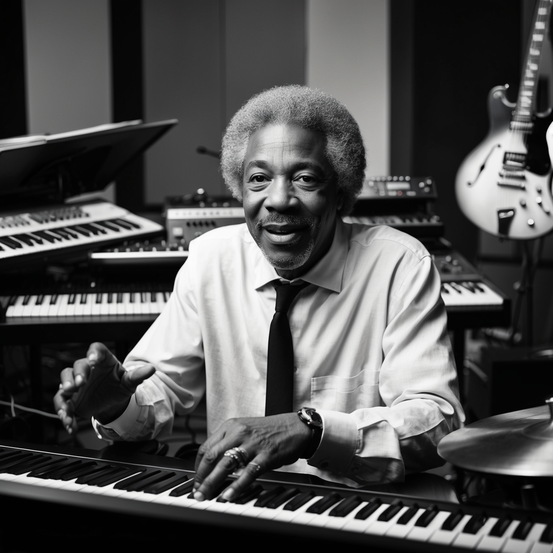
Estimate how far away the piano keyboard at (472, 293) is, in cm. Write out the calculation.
Edge pixels: (442, 298), (502, 296)
Real span ~ 20.3 cm
Span in pixels = sqrt((502 - 442)**2 + (298 - 296)**2) = 60 px
Focal length ~ 690 px
Distance = focal length * real span / span in pixels = 690 * 20.3 / 60 = 233.4 cm
